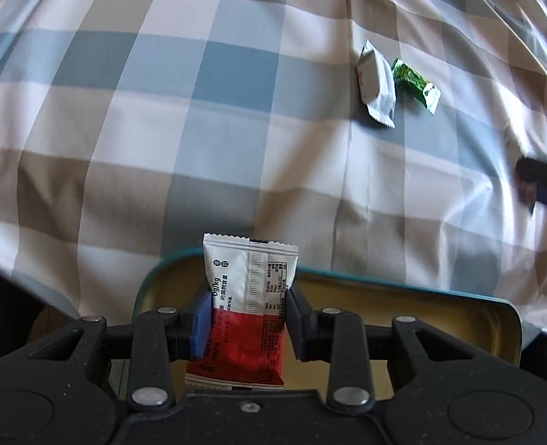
Could you estimate how far the point at (470, 122) is from the camera, in millimetres? Digits only. -> 300
Could you estimate how far the point at (375, 289) is from the camera, in millimetres? Digits only. -> 230
Could you estimate how far the point at (54, 286) is from the camera, in millimetres? Digits only. -> 213
Could you estimate how far the point at (518, 341) is from the camera, in millimetres? Digits only. -> 226
Could you estimate how far the point at (472, 41) is from the camera, in millimetres? Digits only. -> 334
Could you estimate how far the point at (391, 58) is from the camera, in millimetres? Digits only. -> 294
Tell me the distance between the point at (375, 289) and the point at (470, 122). (in millimetres) Digits only. -> 211
